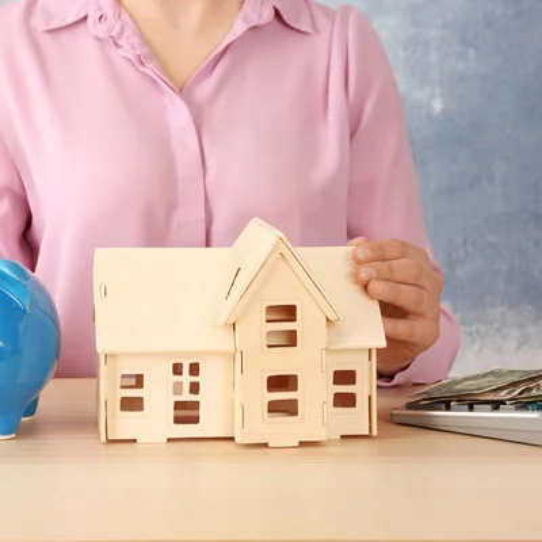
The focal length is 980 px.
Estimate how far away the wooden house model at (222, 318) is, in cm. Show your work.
Edges: (94, 333), (384, 333)
Actual size ≈ 22.8 cm
Size in the image = 384 − 94 = 290 px
Depth = focal length × actual size ÷ size in the image = 980 × 22.8 ÷ 290 = 77.0 cm
